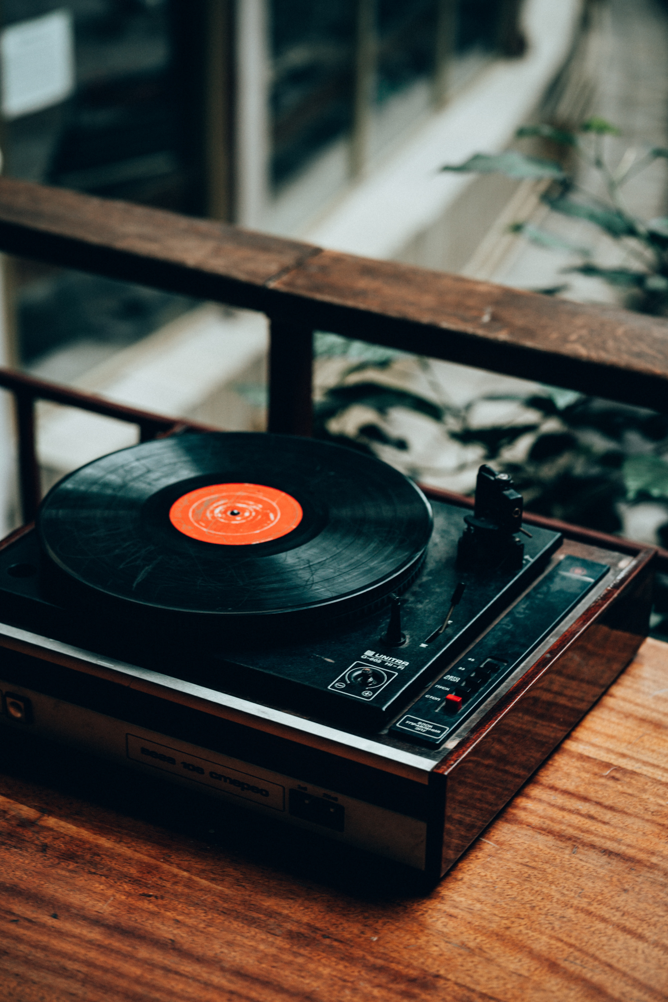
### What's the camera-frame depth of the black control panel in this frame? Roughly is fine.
Close to 1.3 m.

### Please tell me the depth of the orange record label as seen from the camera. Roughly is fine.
Maybe 1.4 m.

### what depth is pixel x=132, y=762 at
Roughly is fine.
Depth: 1.3 m.

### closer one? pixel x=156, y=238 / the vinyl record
The vinyl record is the nearer one.

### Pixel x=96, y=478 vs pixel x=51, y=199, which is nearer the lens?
Pixel x=96, y=478 is closest.

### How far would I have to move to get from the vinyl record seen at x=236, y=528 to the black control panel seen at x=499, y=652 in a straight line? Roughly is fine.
The distance is about 0.2 m.

